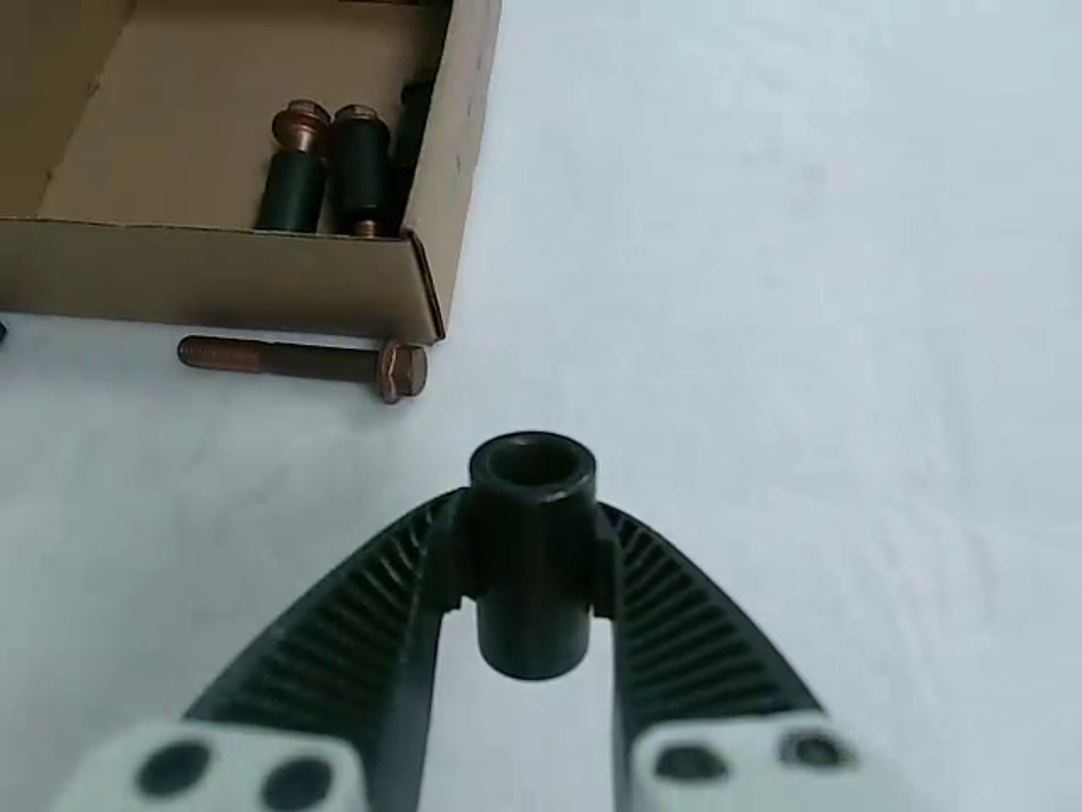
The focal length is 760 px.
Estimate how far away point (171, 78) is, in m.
0.28
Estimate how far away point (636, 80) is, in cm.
28.4
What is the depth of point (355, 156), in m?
0.24
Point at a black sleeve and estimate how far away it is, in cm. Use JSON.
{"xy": [530, 523], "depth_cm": 11.8}
